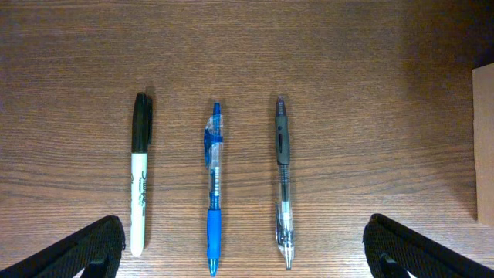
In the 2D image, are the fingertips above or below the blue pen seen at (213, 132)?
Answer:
Below
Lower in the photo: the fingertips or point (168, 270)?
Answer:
Point (168, 270)
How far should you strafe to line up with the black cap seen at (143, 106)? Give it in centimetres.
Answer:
Left: 8.6cm
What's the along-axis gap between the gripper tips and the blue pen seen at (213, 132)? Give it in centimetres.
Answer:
11.8cm
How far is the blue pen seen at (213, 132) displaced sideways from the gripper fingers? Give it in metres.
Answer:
Left: 0.028m
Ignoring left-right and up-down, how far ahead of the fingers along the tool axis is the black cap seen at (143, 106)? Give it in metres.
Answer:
0.127m
